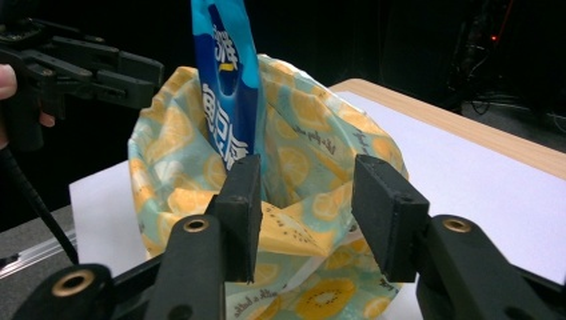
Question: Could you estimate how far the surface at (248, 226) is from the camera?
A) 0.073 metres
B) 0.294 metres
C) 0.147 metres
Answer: A

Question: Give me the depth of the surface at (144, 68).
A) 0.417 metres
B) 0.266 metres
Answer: B

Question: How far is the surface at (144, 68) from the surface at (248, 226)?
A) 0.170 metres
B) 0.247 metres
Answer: B

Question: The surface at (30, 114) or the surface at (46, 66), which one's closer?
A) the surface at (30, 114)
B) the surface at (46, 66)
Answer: B

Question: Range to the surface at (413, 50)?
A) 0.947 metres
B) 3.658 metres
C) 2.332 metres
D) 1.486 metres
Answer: D

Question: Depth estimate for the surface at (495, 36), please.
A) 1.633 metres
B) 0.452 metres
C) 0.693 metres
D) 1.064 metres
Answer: A

